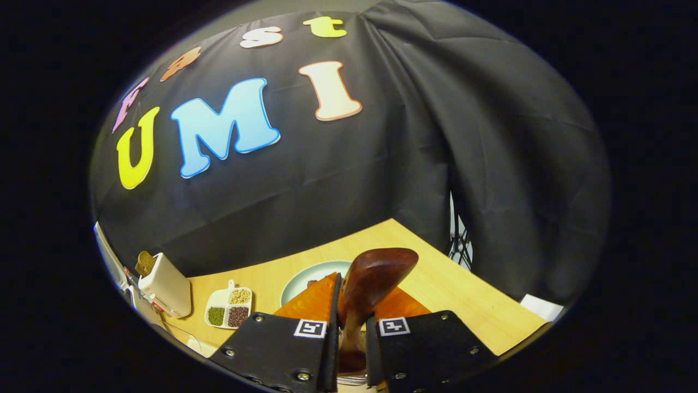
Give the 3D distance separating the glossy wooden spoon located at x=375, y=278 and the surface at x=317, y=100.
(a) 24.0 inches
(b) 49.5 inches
a

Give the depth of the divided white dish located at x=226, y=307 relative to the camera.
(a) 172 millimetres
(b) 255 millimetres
b

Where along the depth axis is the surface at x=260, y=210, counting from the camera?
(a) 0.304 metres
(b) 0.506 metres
b

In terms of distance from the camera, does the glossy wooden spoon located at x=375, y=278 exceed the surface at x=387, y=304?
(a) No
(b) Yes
a

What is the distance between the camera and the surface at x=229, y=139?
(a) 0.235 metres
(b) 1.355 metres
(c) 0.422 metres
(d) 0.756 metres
c

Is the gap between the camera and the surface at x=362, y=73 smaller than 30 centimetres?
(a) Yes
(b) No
b

